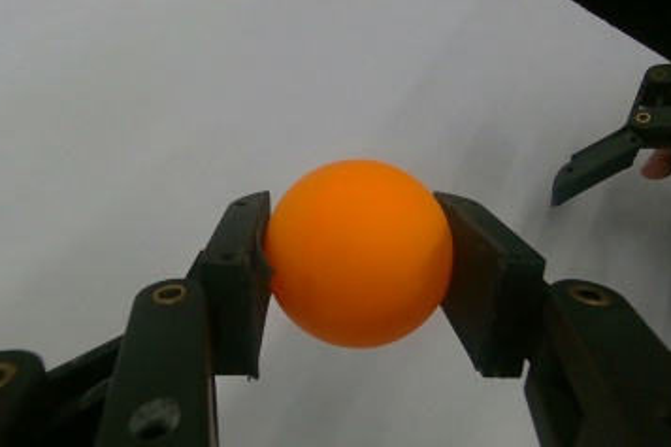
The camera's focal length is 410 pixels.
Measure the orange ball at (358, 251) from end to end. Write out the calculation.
True span ~ 4.2 cm
Endpoints: (358, 161), (358, 346)
Apparent span = 346 - 161 = 185 px
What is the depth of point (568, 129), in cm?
26.5
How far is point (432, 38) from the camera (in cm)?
26.7
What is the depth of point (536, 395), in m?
0.074
